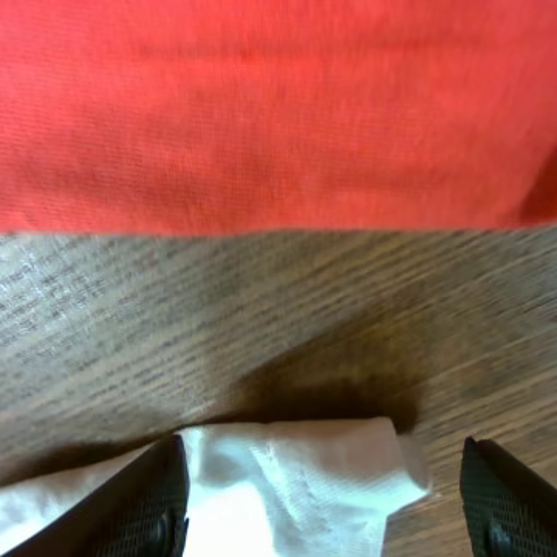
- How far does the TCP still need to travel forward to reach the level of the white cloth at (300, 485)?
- 0.6 centimeters
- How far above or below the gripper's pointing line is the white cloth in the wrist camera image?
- Down: 1.3 centimeters
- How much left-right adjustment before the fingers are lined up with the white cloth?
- Left: 0.7 centimeters
